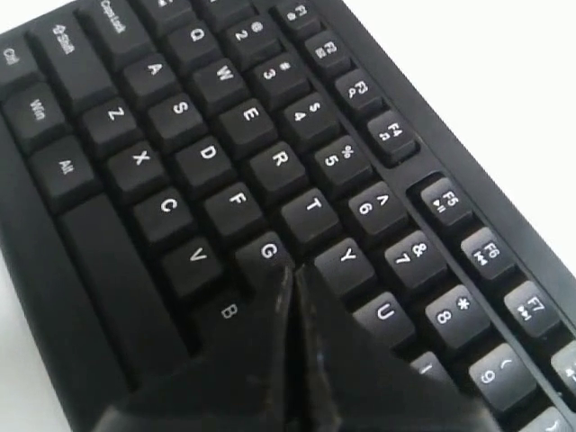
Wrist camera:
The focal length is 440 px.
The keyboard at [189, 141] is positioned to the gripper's left.
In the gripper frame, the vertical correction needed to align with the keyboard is 1.6 in up.
